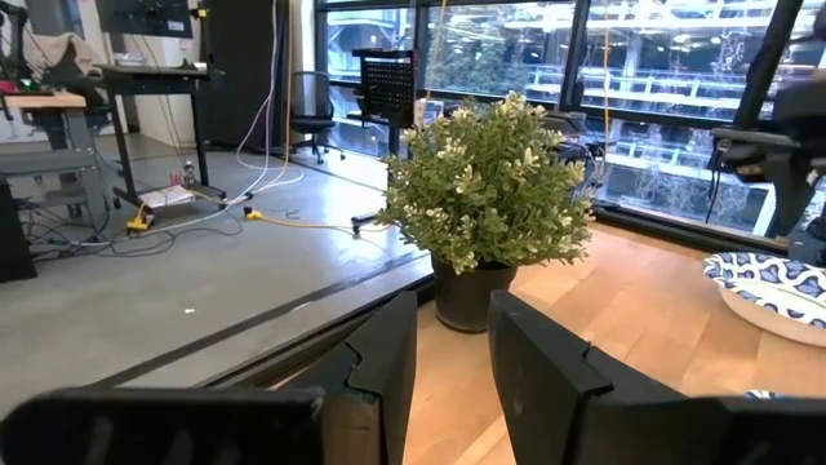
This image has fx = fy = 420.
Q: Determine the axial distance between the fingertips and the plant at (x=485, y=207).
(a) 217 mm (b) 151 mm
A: (a) 217 mm
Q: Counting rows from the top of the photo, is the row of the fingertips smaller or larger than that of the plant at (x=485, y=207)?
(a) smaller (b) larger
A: (b) larger
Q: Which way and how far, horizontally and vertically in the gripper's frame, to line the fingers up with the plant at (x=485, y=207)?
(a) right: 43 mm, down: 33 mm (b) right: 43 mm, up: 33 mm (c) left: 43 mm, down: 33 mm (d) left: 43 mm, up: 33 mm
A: (a) right: 43 mm, down: 33 mm
